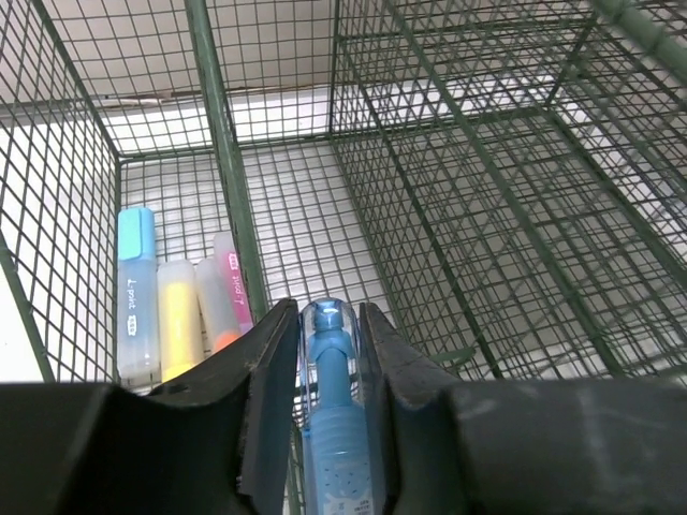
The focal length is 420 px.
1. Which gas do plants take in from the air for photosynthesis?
Carbon dioxide
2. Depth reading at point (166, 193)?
Approx. 320 mm
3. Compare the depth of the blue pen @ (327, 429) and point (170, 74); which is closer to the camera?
The blue pen @ (327, 429)
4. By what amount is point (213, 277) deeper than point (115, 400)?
Approx. 217 mm
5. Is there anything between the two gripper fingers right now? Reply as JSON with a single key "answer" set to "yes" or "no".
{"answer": "yes"}
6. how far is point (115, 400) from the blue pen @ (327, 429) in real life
Approx. 109 mm
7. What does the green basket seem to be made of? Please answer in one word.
Metal
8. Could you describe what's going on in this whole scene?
A black gripper reaches over a green mesh basket that is split into compartments. It has a blue pen-like item with a clear top between its fingers. Several colorful markers lie side by side in the left compartment, while the rest of the basket looks mostly empty.
